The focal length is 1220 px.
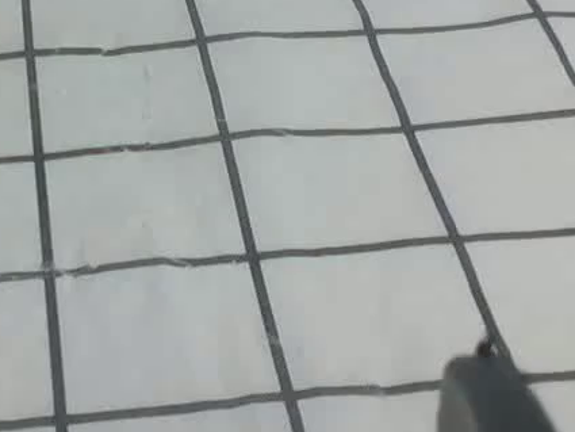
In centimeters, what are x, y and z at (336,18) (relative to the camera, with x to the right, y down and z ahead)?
(1.4, -5.6, 35.4)

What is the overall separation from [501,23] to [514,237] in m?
0.08

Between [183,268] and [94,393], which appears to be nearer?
[94,393]

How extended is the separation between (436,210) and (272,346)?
5.9 centimetres

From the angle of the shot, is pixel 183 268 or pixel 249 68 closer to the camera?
pixel 183 268

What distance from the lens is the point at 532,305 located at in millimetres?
288

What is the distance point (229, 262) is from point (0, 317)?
0.179 feet

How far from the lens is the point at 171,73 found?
332mm

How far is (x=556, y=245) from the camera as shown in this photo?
30.1cm

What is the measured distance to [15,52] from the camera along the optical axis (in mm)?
333

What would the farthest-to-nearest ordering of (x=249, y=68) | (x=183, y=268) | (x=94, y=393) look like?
(x=249, y=68) → (x=183, y=268) → (x=94, y=393)

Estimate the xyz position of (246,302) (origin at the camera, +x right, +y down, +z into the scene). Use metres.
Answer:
(-0.009, 0.020, 0.280)

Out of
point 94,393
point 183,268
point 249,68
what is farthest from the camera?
point 249,68

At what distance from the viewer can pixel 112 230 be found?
0.955ft

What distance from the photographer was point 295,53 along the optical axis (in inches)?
13.49

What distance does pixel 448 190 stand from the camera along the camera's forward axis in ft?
1.02

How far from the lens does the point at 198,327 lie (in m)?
0.27

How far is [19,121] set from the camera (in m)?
0.32

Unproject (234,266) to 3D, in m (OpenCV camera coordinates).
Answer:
(-0.012, 0.012, 0.287)

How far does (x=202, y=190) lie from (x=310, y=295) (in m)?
0.04

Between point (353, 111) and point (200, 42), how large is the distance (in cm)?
4.8

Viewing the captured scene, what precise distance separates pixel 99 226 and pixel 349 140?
70 mm
